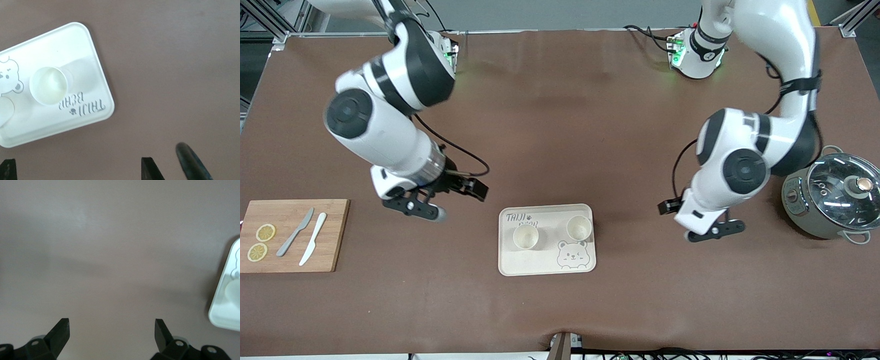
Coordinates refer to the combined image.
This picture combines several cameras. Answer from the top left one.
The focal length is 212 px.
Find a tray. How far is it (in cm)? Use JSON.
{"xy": [80, 45], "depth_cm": 45.9}
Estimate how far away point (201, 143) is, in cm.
44.9
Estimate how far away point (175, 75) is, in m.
0.439
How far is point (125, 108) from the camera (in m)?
0.465
